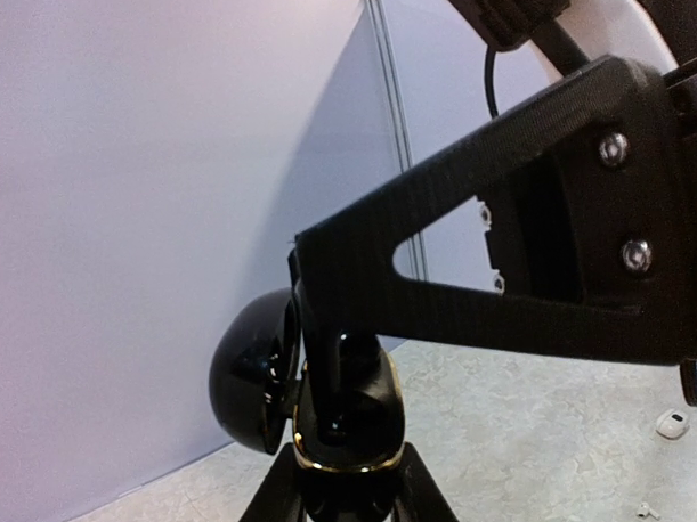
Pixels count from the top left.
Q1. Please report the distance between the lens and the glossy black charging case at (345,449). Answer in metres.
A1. Somewhere near 0.064 m.

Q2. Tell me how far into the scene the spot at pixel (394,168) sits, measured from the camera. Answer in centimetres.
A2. The spot at pixel (394,168) sits about 95.8 cm away.

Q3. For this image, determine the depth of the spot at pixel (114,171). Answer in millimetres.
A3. Estimated at 497 mm.

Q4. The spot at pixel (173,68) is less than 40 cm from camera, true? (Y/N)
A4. N

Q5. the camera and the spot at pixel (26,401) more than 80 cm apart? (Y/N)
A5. N

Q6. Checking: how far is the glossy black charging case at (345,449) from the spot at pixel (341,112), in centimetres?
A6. ~84.3 cm

